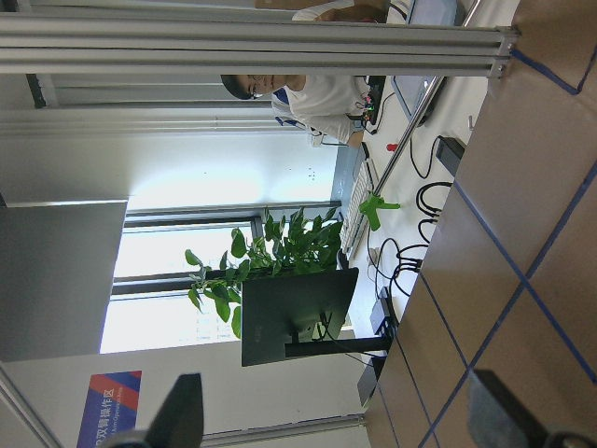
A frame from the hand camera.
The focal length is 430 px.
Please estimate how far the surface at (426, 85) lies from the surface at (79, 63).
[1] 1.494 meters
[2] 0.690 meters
[2] 0.690 meters
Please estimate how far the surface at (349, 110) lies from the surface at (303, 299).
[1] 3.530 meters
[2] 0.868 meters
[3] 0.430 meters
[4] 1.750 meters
[2] 0.868 meters
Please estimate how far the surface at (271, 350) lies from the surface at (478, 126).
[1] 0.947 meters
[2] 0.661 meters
[1] 0.947 meters
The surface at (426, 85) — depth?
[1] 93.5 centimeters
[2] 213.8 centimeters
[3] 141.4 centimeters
[1] 93.5 centimeters
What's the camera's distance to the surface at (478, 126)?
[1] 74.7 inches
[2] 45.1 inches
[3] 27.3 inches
[3] 27.3 inches
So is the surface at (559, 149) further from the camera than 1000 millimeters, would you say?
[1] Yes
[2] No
[2] No
